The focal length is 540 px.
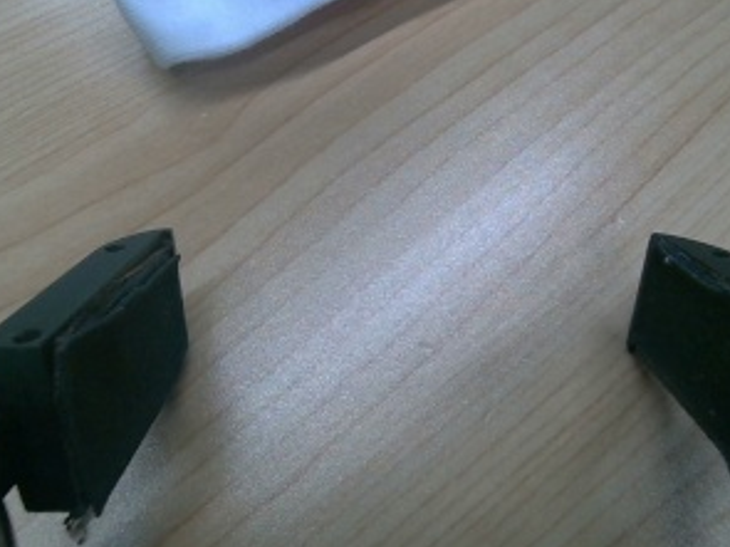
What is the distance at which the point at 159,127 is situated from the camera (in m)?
0.122

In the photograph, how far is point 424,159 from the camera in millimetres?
119

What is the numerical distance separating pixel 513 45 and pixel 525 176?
39 millimetres

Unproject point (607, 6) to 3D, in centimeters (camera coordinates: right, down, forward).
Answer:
(6.4, -7.0, 13.9)

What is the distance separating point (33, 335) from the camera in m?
0.063

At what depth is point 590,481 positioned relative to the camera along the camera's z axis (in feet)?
0.308

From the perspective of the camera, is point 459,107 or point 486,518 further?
point 459,107

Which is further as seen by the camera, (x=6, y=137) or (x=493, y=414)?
(x=6, y=137)

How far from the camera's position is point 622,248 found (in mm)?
111

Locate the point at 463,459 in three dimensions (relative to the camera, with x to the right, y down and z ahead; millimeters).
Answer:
(18, 33, 95)

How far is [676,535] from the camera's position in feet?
0.297

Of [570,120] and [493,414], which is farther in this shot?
[570,120]

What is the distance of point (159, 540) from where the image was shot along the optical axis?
0.291ft

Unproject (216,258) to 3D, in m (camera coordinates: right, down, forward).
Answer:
(-0.030, -0.003, 0.109)

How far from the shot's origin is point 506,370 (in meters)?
0.101

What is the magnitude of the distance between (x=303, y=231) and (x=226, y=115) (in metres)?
0.036

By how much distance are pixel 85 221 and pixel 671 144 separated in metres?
0.131

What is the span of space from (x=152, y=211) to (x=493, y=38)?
9.2 cm

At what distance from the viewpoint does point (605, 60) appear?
0.132m

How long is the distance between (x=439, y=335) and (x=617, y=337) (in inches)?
1.39
